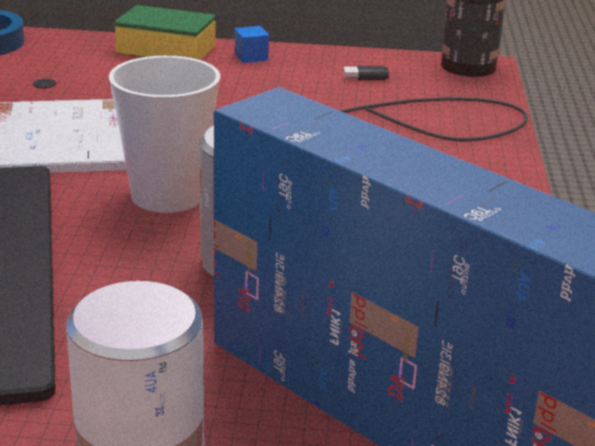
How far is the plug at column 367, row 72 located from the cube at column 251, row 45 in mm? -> 138 millimeters
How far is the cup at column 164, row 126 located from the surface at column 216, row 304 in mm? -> 194 millimeters
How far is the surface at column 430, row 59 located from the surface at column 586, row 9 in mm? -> 2676 millimeters
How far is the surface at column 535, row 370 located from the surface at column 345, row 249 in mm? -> 133 millimeters
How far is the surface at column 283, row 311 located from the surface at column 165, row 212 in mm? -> 261 millimeters
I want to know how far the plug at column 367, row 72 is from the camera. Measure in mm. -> 1198 millimeters
